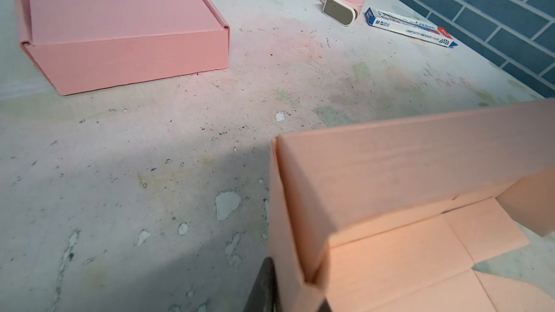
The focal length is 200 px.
Moving straight along its axis, the tool tip reaches the level of the box near column 104, row 34 after 0.129 m.
Measured sideways from the fingers, the position of the box near column 104, row 34 is 0.144 m left.
In the wrist camera image, the vertical offset of the box near column 104, row 34 from the gripper's pointing line is 0.090 m up.
